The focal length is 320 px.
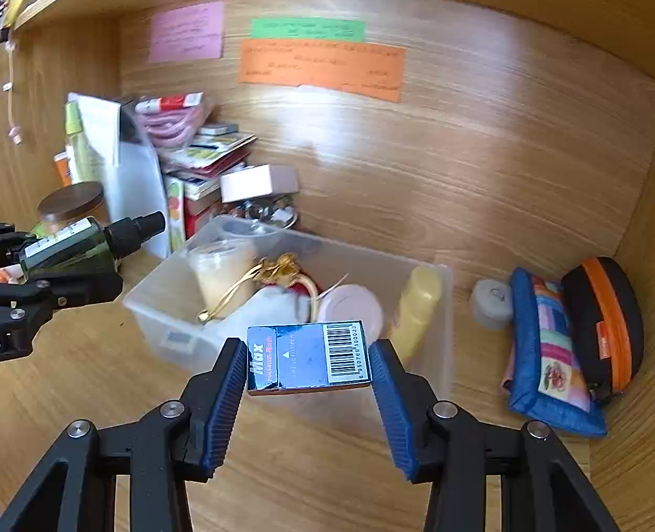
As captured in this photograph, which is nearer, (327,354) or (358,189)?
(327,354)

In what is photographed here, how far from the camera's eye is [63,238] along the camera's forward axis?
0.125m

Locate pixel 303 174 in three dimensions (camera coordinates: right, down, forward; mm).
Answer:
(-31, -119, 407)

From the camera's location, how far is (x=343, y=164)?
1.255 feet

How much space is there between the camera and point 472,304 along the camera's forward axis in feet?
1.202

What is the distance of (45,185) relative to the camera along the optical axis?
0.347 metres

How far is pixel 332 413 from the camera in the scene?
22.2cm

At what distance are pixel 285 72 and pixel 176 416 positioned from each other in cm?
38.5

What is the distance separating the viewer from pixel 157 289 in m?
0.261

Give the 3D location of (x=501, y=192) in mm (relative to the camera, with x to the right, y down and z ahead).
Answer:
(200, -84, 327)

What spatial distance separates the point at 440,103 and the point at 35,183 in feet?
1.848

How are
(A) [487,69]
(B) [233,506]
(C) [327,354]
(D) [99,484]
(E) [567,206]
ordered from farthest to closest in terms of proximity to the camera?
1. (E) [567,206]
2. (A) [487,69]
3. (B) [233,506]
4. (C) [327,354]
5. (D) [99,484]

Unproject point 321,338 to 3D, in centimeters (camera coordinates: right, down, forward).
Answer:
(-0.2, 2.7, 11.8)

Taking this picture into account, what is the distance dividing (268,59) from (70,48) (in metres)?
0.326

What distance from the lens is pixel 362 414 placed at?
0.210 m

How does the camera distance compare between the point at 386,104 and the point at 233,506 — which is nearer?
the point at 233,506

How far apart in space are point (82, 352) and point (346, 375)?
29.4 cm

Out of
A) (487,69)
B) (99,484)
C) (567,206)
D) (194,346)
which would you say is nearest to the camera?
(99,484)

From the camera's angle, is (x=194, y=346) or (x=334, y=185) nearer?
(x=194, y=346)

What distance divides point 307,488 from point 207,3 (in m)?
0.545

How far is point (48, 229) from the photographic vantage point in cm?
26.0

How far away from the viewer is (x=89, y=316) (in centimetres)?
29.1

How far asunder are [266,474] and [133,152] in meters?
0.367
